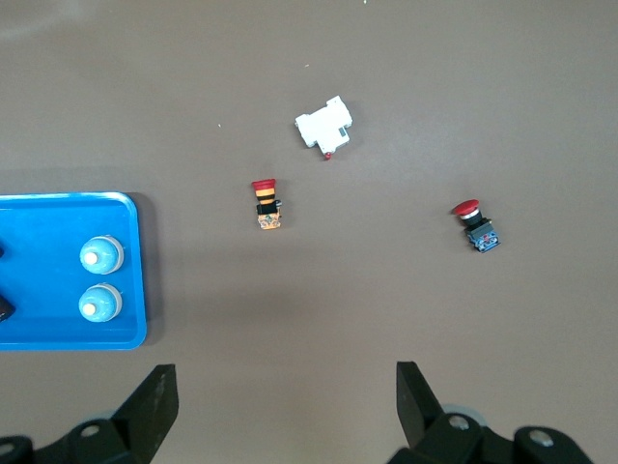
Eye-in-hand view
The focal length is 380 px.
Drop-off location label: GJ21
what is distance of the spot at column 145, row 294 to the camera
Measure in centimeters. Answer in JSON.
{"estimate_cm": 63.8}
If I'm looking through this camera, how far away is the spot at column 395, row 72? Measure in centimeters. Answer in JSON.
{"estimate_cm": 57.3}
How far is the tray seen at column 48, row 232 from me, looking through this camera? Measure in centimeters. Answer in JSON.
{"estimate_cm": 63.5}
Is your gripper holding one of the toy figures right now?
No, there is nothing between my gripper's fingers.
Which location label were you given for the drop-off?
The drop-off location label is GJ21.
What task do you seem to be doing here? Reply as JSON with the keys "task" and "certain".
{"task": "possibly picking up small toys and putting them in the blue tray", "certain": false}
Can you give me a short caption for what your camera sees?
Small toys lie scattered on a grey-brown surface beside a blue tray, with dark gripper fingers in the foreground.
